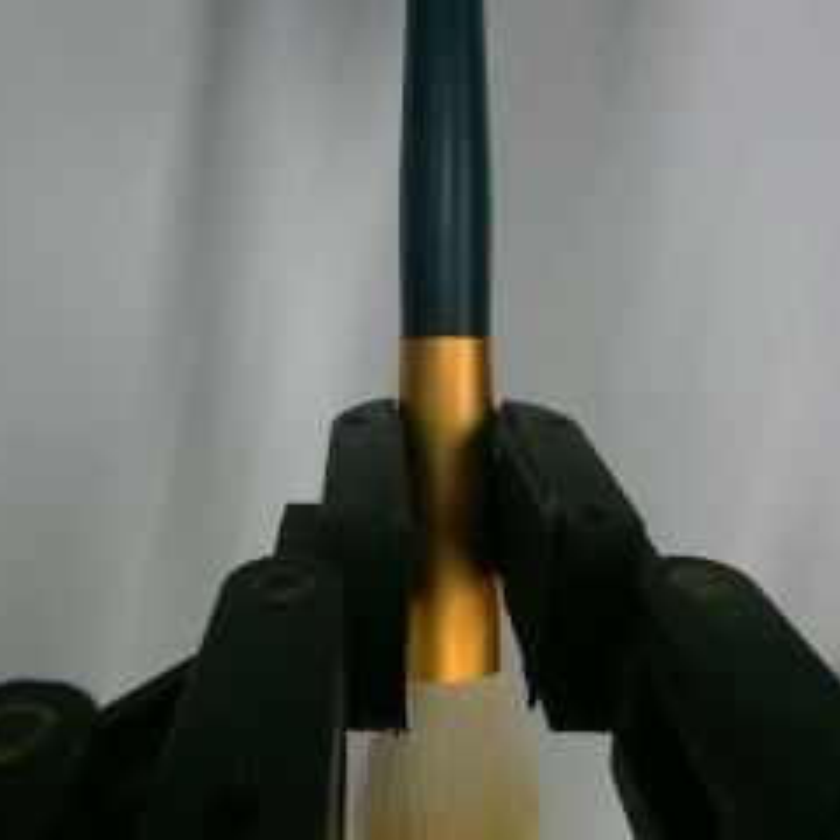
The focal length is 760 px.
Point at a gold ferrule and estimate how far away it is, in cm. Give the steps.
Pixel: (442, 362)
Opposite edges: (444, 337), (454, 680)
Apparent span = sqrt((454 - 444)**2 + (680 - 337)**2) = 343 px
Actual span ~ 3.7 cm
Depth = focal length * actual span / apparent span = 760 * 3.7 / 343 = 8.2 cm
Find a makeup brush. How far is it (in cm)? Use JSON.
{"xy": [449, 789], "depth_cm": 8.0}
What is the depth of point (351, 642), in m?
0.07
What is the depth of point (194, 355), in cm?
16.2
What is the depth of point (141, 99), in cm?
15.6
